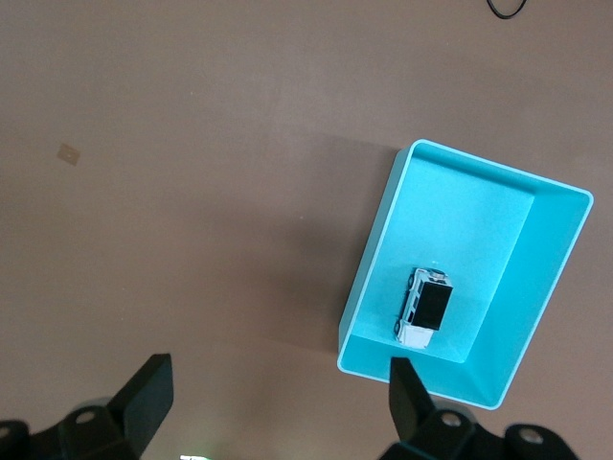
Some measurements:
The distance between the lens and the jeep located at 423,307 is 53.4 centimetres.
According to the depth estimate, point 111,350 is 59.8 centimetres from the camera.
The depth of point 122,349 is 59.8 centimetres.
